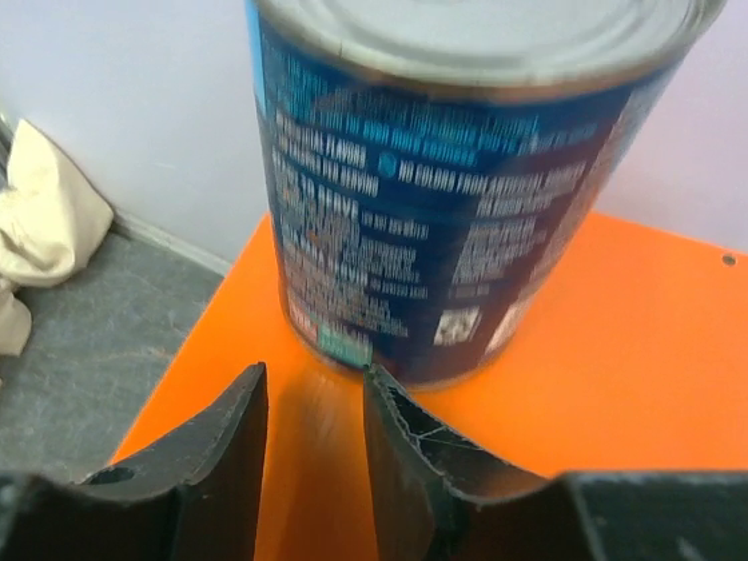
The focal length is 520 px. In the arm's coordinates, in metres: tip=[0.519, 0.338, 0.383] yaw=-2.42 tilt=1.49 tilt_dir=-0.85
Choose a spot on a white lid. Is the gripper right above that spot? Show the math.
White lid: pixel (441, 40)
Where the gripper would land: (314, 406)
Gap right in the picture: about 0.020 m
Gap up in the picture: about 0.010 m
Picture right, in the arm's axes = (cos(yaw), sin(yaw)) = (cos(-2.42), sin(-2.42)) = (-0.751, -0.661)
Picture up, in the arm's axes = (-sin(yaw), cos(yaw)) = (0.661, -0.751)
Move = gap right * picture right + gap up * picture up = 0.020 * (-0.751, -0.661) + 0.010 * (0.661, -0.751) = (-0.008, -0.021) m
Goal = tip + move = (0.519, 0.338) + (-0.008, -0.021) = (0.511, 0.317) m
Distance to move = sqrt((-0.008)^2 + (-0.021)^2) = 0.022 m
Lined up (within 0.02 m)? 0.022 >= 0.02, so no
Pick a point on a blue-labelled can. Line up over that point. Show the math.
Blue-labelled can: pixel (444, 136)
Where the gripper would land: (314, 406)
Gap right in the picture: about 0.021 m
Gap up in the picture: about -0.001 m
Picture right, in the arm's axes = (cos(yaw), sin(yaw)) = (cos(-2.42), sin(-2.42)) = (-0.751, -0.661)
Picture up, in the arm's axes = (-sin(yaw), cos(yaw)) = (0.661, -0.751)
Move = gap right * picture right + gap up * picture up = 0.021 * (-0.751, -0.661) + (-0.001) * (0.661, -0.751) = (-0.016, -0.013) m
Goal = tip + move = (0.519, 0.338) + (-0.016, -0.013) = (0.503, 0.325) m
Distance to move = sqrt((-0.016)^2 + (-0.013)^2) = 0.021 m
Lined up already (within 0.02 m)? 0.021 >= 0.02, so no
